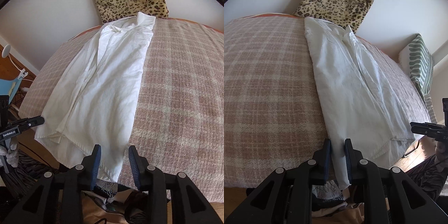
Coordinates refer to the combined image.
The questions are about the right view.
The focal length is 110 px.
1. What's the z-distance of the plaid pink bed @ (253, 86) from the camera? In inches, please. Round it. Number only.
4
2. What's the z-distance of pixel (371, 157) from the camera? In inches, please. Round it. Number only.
5
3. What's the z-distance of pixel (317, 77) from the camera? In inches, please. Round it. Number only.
6
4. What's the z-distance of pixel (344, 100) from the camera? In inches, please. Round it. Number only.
6
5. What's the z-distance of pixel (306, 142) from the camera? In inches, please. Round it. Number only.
5
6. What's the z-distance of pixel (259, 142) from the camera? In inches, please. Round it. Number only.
4
